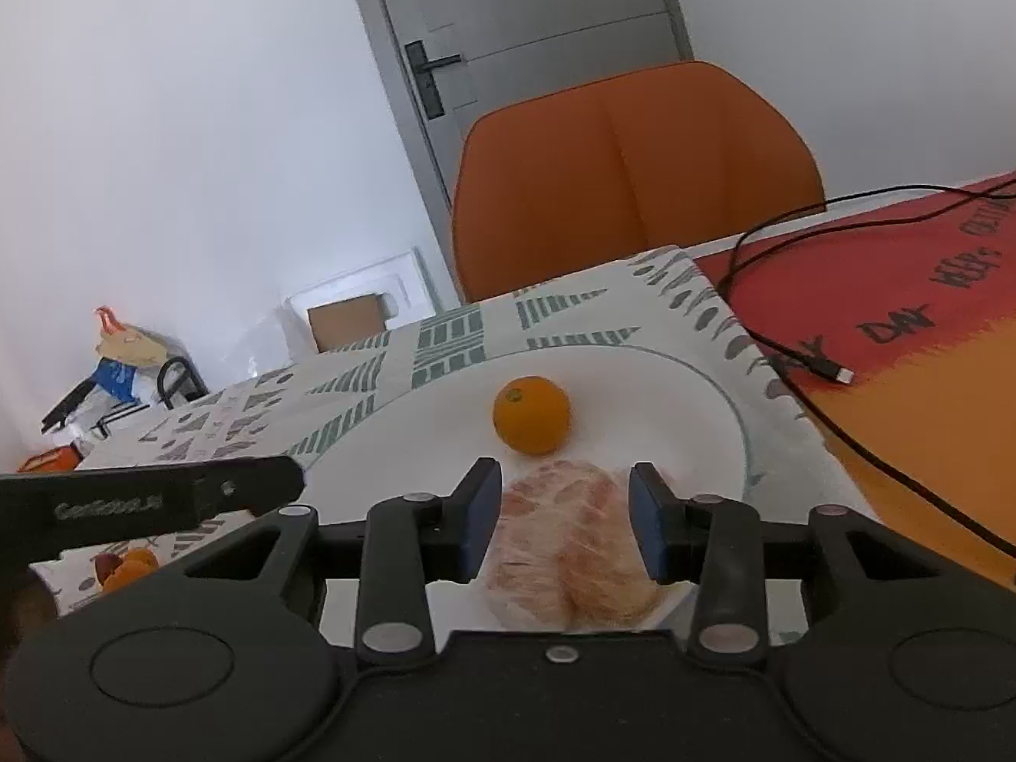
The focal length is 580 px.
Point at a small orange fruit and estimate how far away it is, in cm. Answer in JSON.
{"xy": [530, 416], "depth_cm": 26.3}
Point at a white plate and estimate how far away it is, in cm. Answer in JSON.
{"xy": [641, 405], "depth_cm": 25.5}
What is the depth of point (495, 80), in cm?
149.4
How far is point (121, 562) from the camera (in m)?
0.263
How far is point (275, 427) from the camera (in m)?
0.390
